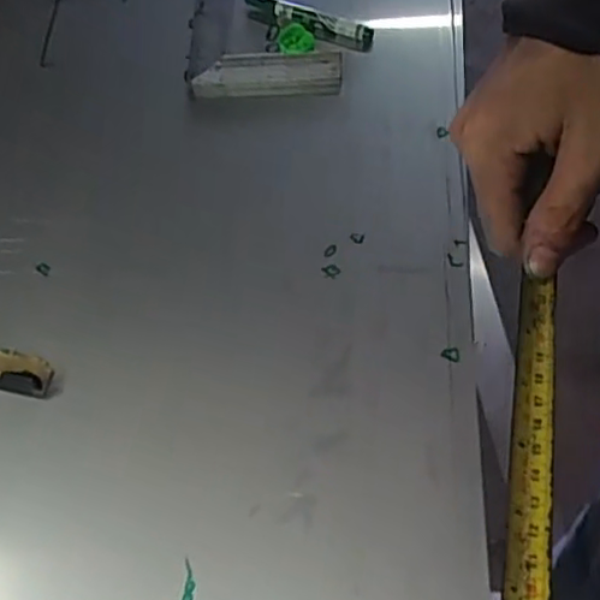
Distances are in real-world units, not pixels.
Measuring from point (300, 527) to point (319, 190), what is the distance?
11.47 inches

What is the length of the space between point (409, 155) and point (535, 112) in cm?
40.1

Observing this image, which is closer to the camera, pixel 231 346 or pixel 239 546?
pixel 239 546

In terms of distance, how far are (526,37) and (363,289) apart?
13.74 inches

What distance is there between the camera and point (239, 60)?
750 mm

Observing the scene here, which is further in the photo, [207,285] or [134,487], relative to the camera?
[207,285]

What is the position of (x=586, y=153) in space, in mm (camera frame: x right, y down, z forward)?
(115, -59, 296)

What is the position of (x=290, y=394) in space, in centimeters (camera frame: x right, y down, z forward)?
(-0.8, 7.7, 61.9)

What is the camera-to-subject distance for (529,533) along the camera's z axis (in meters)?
0.256

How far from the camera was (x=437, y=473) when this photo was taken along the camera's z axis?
0.582 m

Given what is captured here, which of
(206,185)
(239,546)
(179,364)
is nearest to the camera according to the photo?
(239,546)

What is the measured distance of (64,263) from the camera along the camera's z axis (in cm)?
69.1

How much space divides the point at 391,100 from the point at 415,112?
0.097 ft

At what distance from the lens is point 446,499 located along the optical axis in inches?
22.60

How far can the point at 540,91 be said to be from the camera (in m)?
0.301

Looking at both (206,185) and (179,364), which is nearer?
(179,364)

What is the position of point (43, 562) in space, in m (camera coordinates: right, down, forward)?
(-0.186, 0.190, 0.571)

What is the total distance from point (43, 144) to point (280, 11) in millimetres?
282

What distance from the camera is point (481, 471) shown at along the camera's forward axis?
0.577 m

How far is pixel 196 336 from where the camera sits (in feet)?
2.122

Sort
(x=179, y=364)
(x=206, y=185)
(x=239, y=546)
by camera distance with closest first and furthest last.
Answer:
(x=239, y=546) → (x=179, y=364) → (x=206, y=185)

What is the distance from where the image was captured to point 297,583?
0.563m

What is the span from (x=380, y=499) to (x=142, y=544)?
0.586 feet
